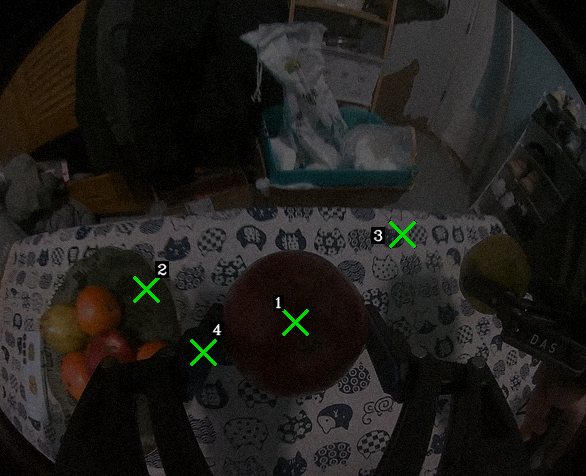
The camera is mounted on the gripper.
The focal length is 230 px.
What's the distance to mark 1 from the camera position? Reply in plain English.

I'd estimate 3.0 in.

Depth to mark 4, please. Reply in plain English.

Mark 4 sits about 3.0 in away.

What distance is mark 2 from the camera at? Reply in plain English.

9.3 in from the camera.

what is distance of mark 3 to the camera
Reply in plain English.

Roughly 12.3 in.

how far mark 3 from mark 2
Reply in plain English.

I'd say 14.4 in.

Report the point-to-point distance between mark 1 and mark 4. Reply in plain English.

Close to 1.5 in.

